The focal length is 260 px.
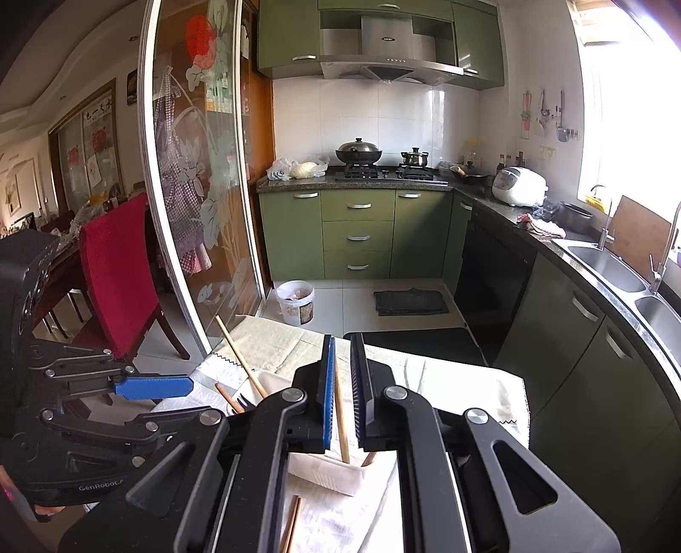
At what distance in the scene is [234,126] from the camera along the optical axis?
3.797 feet

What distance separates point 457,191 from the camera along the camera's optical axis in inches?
56.92

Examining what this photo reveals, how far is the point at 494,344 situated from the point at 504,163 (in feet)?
4.111

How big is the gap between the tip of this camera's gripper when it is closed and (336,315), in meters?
1.581

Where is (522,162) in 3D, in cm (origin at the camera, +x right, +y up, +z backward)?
(123.5, 79.1, -129.7)

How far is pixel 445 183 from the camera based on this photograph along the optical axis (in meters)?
1.533

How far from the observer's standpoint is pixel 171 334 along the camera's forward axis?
1228 millimetres

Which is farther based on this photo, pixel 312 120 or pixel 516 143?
pixel 312 120

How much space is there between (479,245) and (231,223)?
1.308 metres

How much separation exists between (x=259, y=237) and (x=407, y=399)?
5.750ft

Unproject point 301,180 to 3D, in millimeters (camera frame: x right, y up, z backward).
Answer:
(-248, 674, -1653)

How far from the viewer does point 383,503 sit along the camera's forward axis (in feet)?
0.773

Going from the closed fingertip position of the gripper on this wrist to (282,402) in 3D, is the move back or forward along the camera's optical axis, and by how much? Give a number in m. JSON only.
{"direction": "back", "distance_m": 0.055}

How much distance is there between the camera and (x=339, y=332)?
5.139 feet

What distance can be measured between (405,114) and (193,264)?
6.110ft

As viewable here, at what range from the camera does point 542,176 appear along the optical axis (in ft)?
3.845

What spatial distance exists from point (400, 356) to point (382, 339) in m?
1.066

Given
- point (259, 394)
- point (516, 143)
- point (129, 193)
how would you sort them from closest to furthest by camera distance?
1. point (259, 394)
2. point (516, 143)
3. point (129, 193)

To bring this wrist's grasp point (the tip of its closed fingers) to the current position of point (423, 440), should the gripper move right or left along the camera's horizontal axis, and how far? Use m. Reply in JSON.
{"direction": "right", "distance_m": 0.021}

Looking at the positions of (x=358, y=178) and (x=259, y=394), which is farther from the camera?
(x=358, y=178)

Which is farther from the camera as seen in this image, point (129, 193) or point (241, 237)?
point (129, 193)

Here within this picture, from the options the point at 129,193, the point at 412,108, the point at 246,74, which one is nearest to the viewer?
the point at 246,74

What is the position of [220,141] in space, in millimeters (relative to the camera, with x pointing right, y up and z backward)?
(-564, 669, -1033)

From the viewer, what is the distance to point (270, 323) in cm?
55.4

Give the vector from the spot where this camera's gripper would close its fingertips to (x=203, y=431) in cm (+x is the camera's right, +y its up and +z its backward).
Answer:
(-4.0, -0.7, 7.0)

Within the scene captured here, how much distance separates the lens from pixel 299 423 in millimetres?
71

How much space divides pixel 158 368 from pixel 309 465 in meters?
1.545
